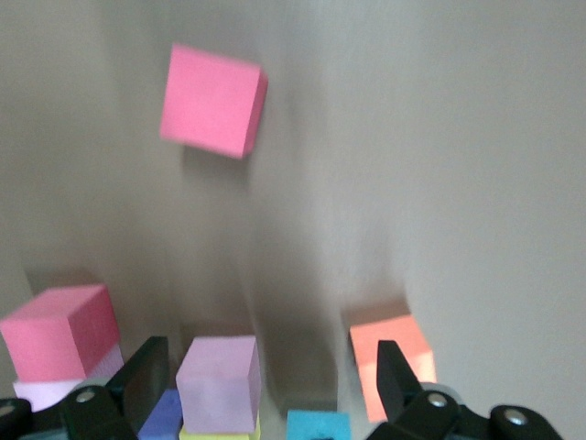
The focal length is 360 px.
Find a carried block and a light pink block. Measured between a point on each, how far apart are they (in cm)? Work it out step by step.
Carried block: at (306, 425), depth ≈ 31.9 cm
Light pink block: at (61, 334), depth ≈ 28.9 cm
Difference across the image ≈ 22.2 cm
Depth difference = 31.9 - 28.9 = 3.0 cm
Total distance = sqrt(difference across the image^2 + depth difference^2) = sqrt(22.2^2 + 3.0^2) = 22.4 cm
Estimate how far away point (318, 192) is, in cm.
31.3
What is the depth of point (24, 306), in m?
0.310
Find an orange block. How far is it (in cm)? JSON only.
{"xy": [401, 329], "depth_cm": 32.6}
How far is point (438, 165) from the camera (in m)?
0.305
